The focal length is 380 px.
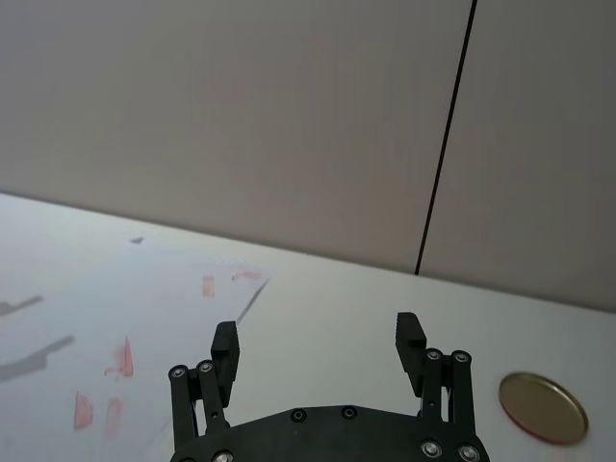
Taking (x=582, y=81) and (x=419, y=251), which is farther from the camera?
(x=419, y=251)

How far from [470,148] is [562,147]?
3.75 inches

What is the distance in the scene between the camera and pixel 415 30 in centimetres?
39.5

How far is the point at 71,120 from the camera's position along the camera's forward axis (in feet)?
1.728

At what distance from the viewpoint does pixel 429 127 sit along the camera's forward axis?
1.417 feet

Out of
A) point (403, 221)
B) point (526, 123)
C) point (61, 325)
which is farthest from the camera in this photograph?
point (403, 221)

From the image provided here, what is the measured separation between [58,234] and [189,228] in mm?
172

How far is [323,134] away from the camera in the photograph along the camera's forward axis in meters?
0.461

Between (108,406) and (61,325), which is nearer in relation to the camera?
(108,406)

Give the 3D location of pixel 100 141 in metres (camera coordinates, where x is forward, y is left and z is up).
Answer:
(0.531, 0.296, 0.128)

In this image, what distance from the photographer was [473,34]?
15.12 inches

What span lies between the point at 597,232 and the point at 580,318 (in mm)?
102

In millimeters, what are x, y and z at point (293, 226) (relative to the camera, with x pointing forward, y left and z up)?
(524, 23, 6)

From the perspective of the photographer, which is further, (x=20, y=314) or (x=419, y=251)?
(x=419, y=251)

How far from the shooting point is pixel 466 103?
1.353 feet

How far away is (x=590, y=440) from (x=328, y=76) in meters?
0.426

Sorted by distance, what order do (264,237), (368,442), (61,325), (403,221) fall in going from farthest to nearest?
(264,237) > (403,221) > (61,325) > (368,442)

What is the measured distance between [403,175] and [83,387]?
394mm

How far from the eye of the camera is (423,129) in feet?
1.425

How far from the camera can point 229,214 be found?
0.536 m

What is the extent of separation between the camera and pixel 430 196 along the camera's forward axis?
0.467m

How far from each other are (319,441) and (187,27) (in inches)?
18.71

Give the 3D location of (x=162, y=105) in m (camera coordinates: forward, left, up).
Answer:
(0.489, 0.192, 0.164)
